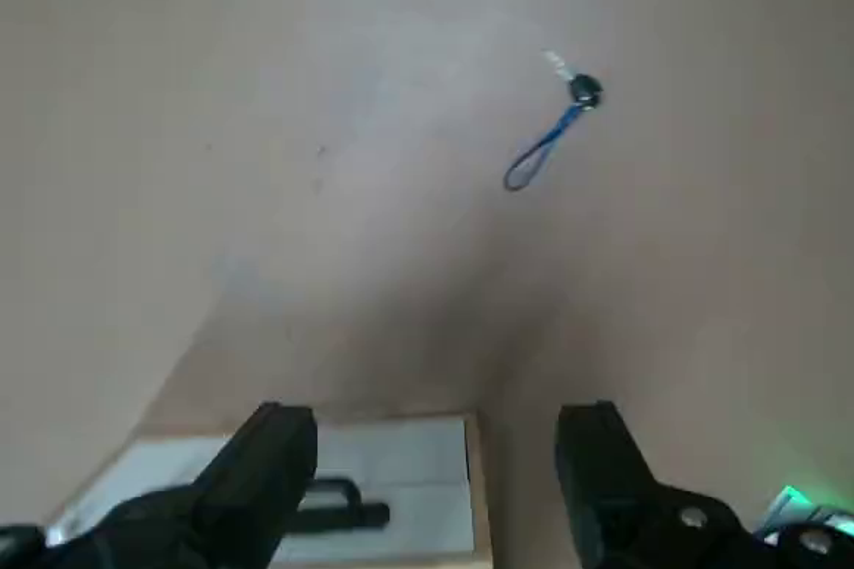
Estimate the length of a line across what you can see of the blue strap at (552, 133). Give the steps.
True span ≈ 10.2 cm
Endpoints: (507, 188), (578, 103)
Span in the image = √((578 - 507)² + (188 - 103)²) = 111 px
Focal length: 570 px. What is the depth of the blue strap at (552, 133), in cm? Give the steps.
Depth = focal length × true span / span in the image = 570 × 10.2 / 111 = 52.4 cm
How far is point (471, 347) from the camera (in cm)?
56.5
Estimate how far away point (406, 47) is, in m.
0.508
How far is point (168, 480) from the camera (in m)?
0.471
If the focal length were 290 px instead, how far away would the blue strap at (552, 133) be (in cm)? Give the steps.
Depth = focal length × true span / span in the image = 290 × 10.2 / 111 = 26.6 cm
